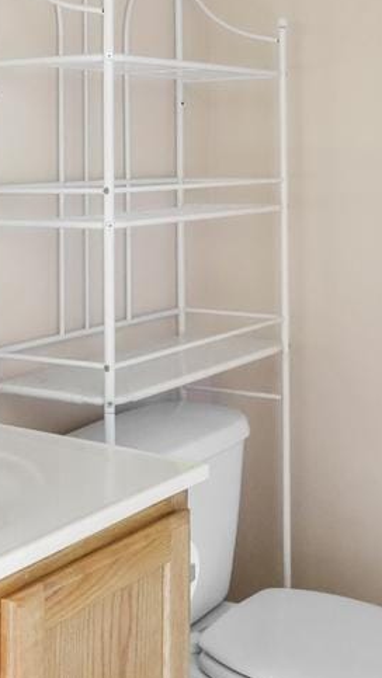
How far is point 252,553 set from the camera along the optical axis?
2451 mm

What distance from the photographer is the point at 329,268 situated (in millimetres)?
2260

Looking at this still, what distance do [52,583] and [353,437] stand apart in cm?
118

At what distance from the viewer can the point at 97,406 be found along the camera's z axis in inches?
73.6

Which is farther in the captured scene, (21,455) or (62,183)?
(62,183)

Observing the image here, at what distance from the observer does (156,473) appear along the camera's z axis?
1392 millimetres

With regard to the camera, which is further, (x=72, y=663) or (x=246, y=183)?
(x=246, y=183)

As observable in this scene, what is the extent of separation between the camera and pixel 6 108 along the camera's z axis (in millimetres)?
1803

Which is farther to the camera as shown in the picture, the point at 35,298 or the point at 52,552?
the point at 35,298

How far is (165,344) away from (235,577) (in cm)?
67

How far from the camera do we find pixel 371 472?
2.26m

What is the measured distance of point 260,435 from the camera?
95.2 inches

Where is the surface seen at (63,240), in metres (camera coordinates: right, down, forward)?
(-0.23, -0.18, 1.95)

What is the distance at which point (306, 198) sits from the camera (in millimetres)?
2272

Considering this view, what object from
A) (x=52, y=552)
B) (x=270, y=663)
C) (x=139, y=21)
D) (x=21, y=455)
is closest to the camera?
(x=52, y=552)

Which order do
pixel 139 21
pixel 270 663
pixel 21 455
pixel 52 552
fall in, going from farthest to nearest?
pixel 139 21, pixel 270 663, pixel 21 455, pixel 52 552

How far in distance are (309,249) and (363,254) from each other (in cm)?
12

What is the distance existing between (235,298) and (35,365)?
604mm

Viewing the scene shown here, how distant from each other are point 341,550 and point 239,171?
2.73ft

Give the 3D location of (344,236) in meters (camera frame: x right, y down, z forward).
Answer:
(0.32, -0.21, 2.23)

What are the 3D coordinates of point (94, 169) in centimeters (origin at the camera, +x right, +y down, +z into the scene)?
(-18, -32, 203)

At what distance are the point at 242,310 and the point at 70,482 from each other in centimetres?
110

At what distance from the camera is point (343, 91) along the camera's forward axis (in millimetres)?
2196
